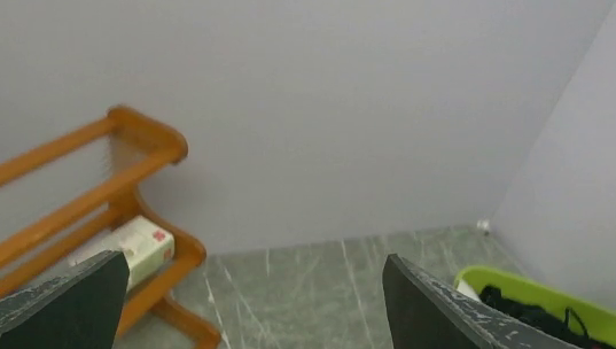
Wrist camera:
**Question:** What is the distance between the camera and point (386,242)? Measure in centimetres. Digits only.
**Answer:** 95.6

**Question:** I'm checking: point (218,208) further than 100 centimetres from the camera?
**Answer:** no

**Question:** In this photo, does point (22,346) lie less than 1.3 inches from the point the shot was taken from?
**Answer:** no

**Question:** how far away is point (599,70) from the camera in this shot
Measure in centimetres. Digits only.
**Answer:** 88.6

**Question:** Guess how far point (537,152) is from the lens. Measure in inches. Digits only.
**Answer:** 39.4

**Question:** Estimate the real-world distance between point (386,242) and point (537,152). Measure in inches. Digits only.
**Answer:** 13.7

